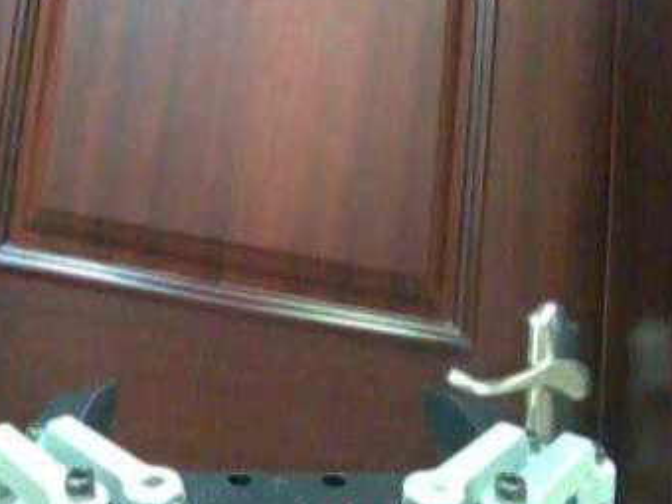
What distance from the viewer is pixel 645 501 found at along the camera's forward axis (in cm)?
54.4

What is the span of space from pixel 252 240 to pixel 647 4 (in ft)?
1.24

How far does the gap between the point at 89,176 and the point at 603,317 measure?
1.520ft

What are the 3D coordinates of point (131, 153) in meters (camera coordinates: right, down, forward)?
(-0.184, -0.066, 0.558)

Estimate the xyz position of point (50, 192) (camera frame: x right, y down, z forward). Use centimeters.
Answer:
(-25.4, -3.9, 54.4)

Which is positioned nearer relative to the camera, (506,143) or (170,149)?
(170,149)

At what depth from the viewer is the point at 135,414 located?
0.55 meters

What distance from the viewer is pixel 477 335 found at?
59.7cm

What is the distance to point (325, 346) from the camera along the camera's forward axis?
57.4 centimetres

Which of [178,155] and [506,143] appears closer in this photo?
[178,155]

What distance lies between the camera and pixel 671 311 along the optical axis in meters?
0.54

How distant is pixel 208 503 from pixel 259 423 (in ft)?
1.43

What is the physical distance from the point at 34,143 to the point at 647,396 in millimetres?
535

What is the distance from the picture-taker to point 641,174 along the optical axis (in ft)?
1.91

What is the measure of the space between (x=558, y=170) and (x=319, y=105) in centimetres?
22.1

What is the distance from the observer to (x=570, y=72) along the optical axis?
621mm

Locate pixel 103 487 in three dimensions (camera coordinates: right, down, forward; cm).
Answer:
(-4.9, 3.8, 13.4)

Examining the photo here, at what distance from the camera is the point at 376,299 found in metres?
0.58

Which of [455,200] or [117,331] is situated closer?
[117,331]

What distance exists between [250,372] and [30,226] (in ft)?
0.72

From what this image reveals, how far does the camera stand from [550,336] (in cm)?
59.5
